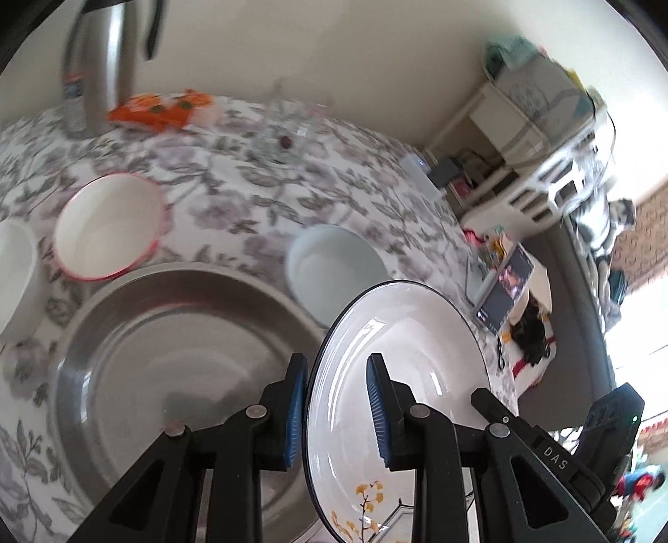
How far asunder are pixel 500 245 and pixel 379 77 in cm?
45.6

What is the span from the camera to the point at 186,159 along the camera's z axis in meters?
0.29

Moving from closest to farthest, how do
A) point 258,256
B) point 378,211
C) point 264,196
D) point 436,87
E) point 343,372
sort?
point 343,372 → point 258,256 → point 264,196 → point 378,211 → point 436,87

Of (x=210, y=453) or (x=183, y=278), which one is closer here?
(x=210, y=453)

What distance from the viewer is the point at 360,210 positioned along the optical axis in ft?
1.30

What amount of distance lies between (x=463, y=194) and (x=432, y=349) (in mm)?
586

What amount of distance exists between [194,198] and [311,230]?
149mm

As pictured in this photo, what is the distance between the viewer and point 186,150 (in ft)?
0.98

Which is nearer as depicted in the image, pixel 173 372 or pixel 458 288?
pixel 173 372

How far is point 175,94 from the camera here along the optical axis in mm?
352

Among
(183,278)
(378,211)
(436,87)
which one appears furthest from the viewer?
(436,87)

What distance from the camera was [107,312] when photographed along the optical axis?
14.0cm

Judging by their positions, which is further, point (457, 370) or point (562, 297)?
point (562, 297)

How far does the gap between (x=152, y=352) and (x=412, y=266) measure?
35.2cm

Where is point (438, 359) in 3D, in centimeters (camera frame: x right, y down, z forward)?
(8.0, 6.6, 18.7)

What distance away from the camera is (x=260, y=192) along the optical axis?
325mm

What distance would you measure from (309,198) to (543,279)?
63.6 cm

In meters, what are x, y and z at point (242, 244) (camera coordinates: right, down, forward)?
(-0.100, -0.031, 0.281)

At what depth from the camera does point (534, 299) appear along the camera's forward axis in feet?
1.70

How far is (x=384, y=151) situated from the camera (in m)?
0.53

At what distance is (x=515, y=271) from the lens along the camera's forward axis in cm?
40.1

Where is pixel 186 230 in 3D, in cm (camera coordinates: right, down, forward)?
(-15.9, -4.7, 25.7)

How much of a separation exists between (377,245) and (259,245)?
166mm
